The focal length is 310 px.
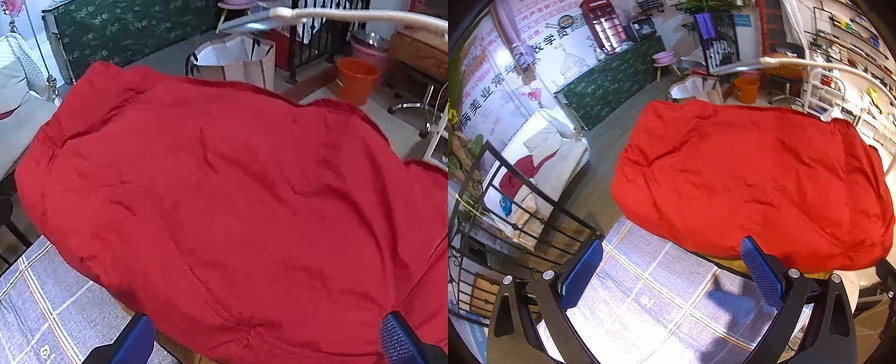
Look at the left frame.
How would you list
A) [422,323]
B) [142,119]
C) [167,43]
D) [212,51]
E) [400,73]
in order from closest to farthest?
[422,323], [142,119], [212,51], [400,73], [167,43]

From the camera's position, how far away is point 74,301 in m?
0.48

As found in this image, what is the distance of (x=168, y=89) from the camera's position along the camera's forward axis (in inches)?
12.92

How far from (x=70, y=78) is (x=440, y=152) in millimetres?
2427

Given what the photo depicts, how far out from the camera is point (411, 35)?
1.36 metres

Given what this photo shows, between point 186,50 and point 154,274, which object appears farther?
point 186,50

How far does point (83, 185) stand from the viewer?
0.925 ft

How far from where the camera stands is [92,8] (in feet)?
5.88

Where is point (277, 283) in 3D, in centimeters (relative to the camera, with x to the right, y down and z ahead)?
(3.2, 6.2, 17.8)

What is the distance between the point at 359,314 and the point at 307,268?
0.04 metres

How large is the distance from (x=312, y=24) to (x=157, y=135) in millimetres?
1744

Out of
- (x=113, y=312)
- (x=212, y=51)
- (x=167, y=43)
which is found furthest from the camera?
(x=167, y=43)

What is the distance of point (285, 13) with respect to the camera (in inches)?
13.11

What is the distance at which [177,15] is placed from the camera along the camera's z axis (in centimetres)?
228.1

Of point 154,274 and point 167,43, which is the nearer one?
point 154,274

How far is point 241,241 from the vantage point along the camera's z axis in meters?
0.20

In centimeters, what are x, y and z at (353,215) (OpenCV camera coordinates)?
(8.7, 2.1, 19.0)

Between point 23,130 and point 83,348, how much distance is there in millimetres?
1205

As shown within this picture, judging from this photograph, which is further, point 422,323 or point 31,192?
point 31,192

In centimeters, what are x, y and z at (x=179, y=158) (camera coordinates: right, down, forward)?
(-3.7, -2.0, 25.2)

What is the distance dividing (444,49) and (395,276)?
170.3 cm

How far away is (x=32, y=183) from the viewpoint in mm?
326

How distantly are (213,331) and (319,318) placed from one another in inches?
2.74
